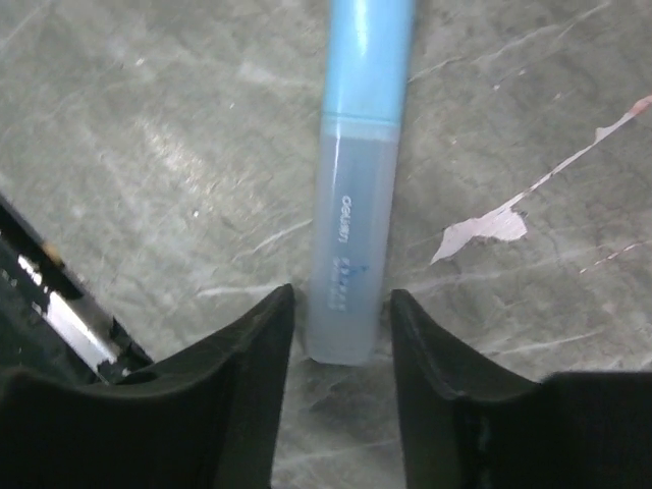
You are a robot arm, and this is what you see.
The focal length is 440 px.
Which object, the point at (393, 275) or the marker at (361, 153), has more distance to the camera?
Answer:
the point at (393, 275)
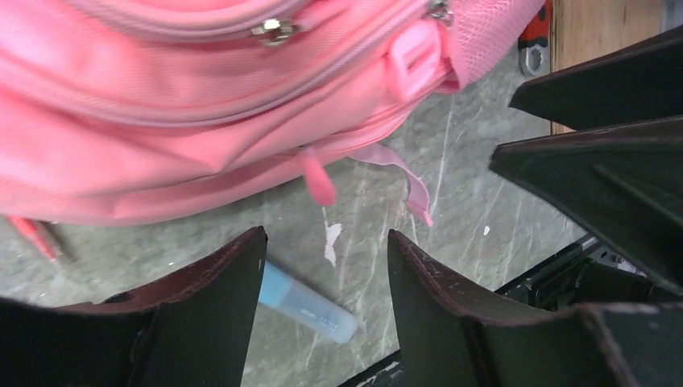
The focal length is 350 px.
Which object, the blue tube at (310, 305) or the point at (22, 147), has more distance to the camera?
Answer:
the blue tube at (310, 305)
